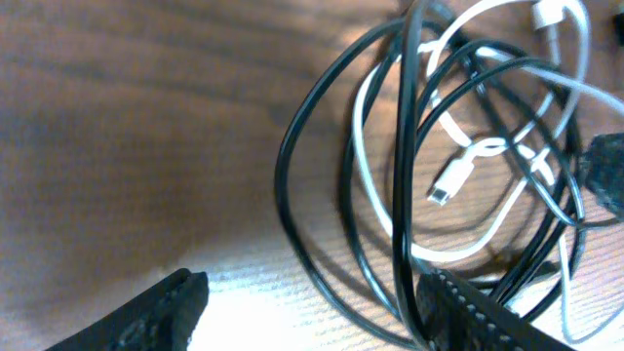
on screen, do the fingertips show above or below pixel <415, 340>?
above
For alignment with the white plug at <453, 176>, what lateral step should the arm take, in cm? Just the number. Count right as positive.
6.9
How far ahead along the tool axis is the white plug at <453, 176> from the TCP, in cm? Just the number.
6.7
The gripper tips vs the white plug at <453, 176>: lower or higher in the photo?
lower
